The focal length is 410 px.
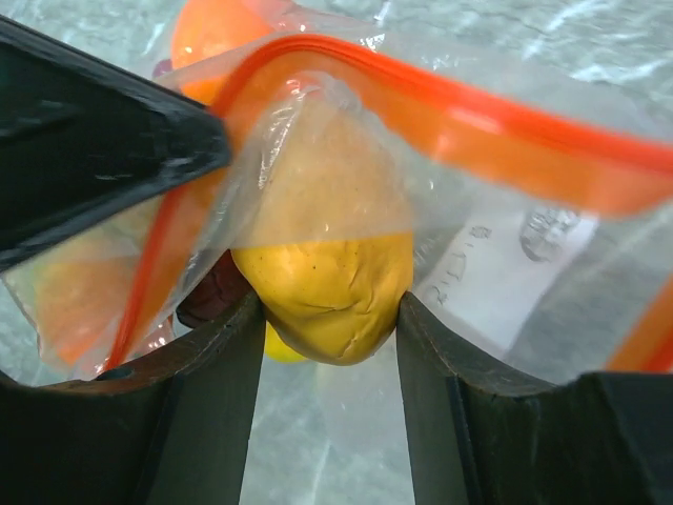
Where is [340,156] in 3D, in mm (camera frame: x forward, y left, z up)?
(124, 1, 28)

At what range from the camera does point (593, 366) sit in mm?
207

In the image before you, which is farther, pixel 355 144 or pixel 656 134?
pixel 656 134

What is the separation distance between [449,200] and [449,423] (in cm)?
17.3

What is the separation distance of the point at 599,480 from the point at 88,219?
0.341 feet

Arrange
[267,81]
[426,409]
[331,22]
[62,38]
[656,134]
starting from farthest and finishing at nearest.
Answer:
[62,38]
[331,22]
[656,134]
[267,81]
[426,409]

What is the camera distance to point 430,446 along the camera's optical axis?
3.12 inches

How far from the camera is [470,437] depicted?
5.2 cm

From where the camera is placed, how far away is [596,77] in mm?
206

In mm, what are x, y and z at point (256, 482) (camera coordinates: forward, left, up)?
(262, 57, -149)

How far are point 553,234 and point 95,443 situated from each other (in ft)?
0.71

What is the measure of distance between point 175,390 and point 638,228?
0.22 metres

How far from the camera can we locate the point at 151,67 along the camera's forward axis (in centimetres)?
28.1

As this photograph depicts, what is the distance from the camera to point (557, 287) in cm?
21.2

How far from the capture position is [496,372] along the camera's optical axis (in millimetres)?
76

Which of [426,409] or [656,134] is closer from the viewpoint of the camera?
[426,409]

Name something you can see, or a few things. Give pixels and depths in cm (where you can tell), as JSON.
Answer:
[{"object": "yellow fruit", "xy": [325, 286], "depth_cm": 12.0}, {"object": "dark purple fruit", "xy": [209, 297]}, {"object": "zipper strip", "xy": [474, 117]}]

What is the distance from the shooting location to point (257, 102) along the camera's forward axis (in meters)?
0.11
